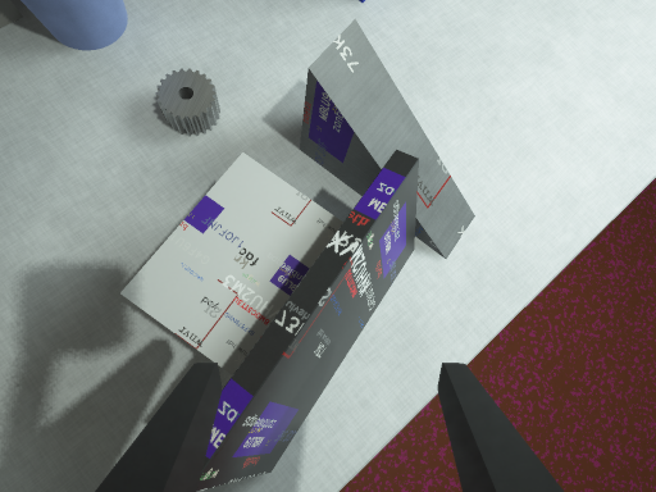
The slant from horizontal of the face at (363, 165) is 90°.
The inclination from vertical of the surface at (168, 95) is 90°.
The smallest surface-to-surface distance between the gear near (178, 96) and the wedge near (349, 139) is 6.5 centimeters.
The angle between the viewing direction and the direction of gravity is 16°.
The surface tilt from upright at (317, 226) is 90°.
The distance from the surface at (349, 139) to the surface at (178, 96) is 12.6 centimeters.
